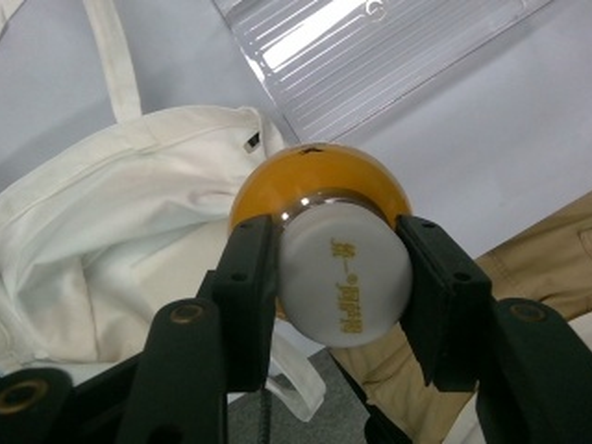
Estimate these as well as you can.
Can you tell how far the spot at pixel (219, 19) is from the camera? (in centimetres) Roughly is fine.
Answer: 37
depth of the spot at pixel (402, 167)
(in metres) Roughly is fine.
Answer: 0.40
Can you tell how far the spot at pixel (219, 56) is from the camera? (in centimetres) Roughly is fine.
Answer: 38
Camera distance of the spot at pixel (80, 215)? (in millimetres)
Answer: 320
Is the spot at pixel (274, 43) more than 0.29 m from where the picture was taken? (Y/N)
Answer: Y
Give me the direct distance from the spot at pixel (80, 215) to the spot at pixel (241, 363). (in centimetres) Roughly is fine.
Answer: 29
